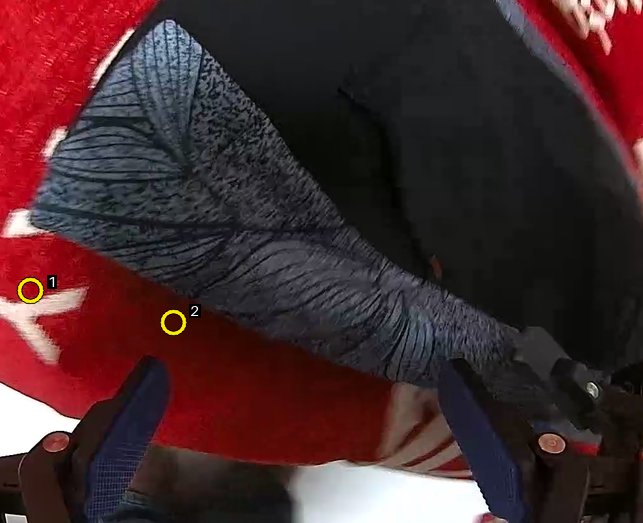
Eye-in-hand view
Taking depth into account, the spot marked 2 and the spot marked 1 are 0.053 metres apart.
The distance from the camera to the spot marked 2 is 0.128 metres.
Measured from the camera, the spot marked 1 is 0.105 metres away.
